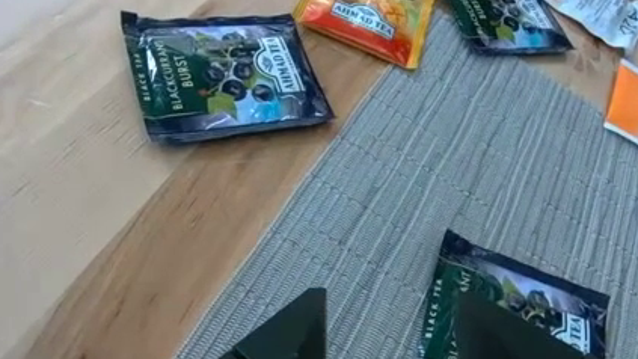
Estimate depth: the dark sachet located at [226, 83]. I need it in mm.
It's 198 mm away.
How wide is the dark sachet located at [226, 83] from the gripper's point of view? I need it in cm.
That'd be about 7.2 cm.
